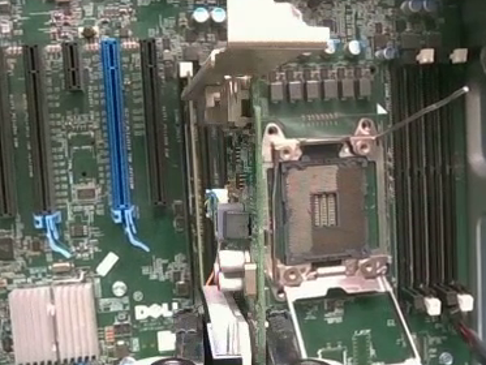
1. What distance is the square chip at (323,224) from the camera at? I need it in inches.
11.7 in
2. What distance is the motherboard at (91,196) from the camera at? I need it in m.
0.281 m
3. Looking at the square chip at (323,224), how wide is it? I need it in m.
0.050 m
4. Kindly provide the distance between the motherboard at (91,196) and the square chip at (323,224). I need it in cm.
13.3 cm
